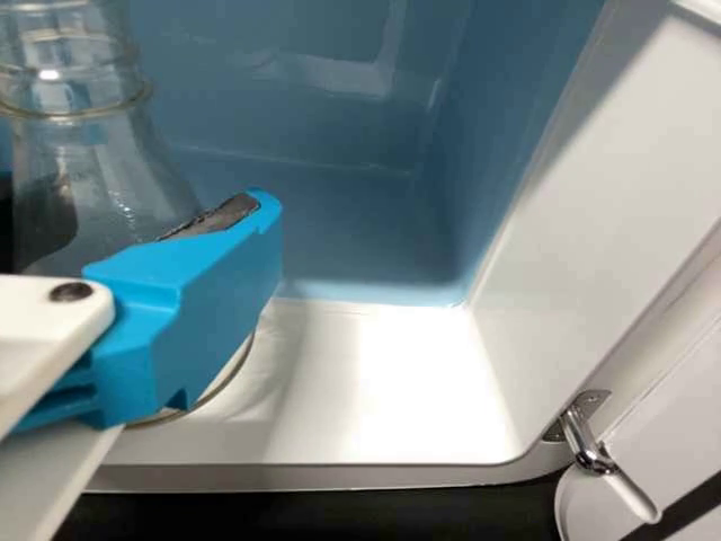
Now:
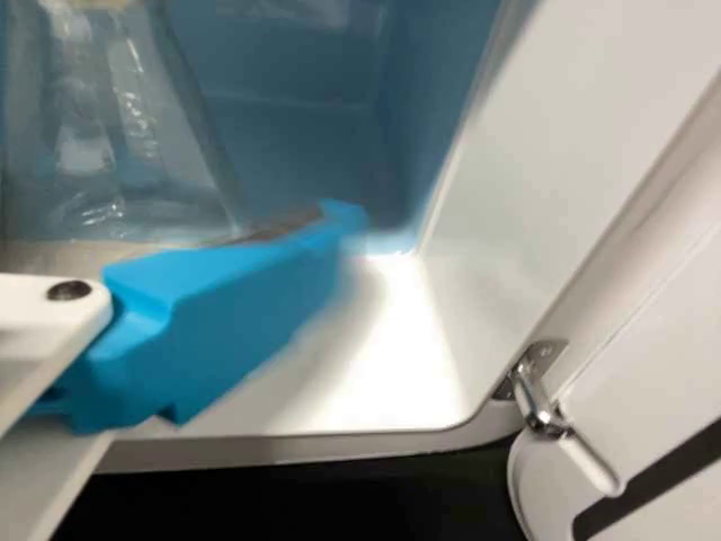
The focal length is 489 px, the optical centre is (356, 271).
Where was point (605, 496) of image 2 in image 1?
[645, 523]
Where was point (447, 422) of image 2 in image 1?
[499, 458]
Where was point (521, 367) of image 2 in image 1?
[569, 412]
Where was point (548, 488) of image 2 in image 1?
[593, 517]
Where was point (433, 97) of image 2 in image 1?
[482, 172]
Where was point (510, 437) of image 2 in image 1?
[559, 472]
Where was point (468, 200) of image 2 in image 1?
[518, 264]
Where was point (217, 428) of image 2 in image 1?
[311, 457]
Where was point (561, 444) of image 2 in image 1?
[606, 479]
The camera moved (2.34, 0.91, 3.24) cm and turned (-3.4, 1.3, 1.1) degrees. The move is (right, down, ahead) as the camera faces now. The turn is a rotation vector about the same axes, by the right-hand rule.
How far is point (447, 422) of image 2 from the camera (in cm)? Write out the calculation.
Same point in image 1: (499, 458)
Lens distortion: small
With the camera's turn undone = (499, 458) rotated by (3.4, -1.3, -1.1) degrees = (487, 422)
Disparity in x = 487 - 447 = 40 px
Pixels from centre = 487 - 356 = 131 px
Depth = (focal length · move right - pixels from centre · move ahead) / disparity = (489 · 2.34 - 131 · 3.24) / 40 = (1144.26 - 424.44) / 40 = 719.82 / 40 = 18.0 cm
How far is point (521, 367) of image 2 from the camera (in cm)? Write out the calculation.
Same point in image 1: (569, 412)
Lens distortion: small
With the camera's turn undone = (569, 412) rotated by (3.4, -1.3, -1.1) degrees = (555, 376)
Disparity in x = 555 - 521 = 34 px
Pixels from centre = 555 - 356 = 199 px
Depth = (focal length · move right - pixels from centre · move ahead) / disparity = (489 · 2.34 - 199 · 3.24) / 34 = (1144.26 - 644.76) / 34 = 499.5 / 34 = 14.7 cm
